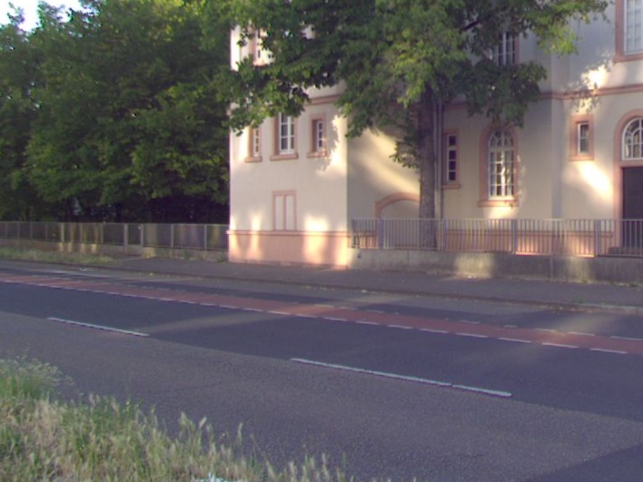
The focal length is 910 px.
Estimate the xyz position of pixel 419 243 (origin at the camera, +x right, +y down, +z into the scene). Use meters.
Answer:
(2.72, 0.06, 24.85)

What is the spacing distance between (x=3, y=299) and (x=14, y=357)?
29.2 feet

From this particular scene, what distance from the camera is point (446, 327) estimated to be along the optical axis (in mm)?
13153

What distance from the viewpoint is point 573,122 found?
24196 millimetres

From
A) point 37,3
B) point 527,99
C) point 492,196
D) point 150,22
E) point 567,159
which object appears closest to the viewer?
point 527,99

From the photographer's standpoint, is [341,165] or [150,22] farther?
[150,22]

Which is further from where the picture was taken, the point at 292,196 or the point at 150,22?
the point at 150,22

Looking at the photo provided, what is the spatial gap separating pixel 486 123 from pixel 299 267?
687cm

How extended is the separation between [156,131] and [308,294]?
1535 cm

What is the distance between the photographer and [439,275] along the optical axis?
888 inches

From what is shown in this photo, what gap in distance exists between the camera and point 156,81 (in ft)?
120

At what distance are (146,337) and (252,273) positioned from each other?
14.2 m

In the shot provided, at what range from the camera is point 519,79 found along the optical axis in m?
22.3

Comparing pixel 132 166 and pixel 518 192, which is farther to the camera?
pixel 132 166

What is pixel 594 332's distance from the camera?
12541 mm

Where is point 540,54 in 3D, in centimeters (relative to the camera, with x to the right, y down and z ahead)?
(610, -505, 2450)

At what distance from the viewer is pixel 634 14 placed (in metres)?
23.0

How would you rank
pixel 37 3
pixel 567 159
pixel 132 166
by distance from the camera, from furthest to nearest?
1. pixel 37 3
2. pixel 132 166
3. pixel 567 159

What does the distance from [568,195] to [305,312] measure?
454 inches

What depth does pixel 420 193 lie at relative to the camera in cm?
2714

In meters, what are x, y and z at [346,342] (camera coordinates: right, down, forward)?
(0.33, 1.20, 11.17)

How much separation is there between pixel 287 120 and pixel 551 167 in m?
8.23

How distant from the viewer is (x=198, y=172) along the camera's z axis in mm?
35181
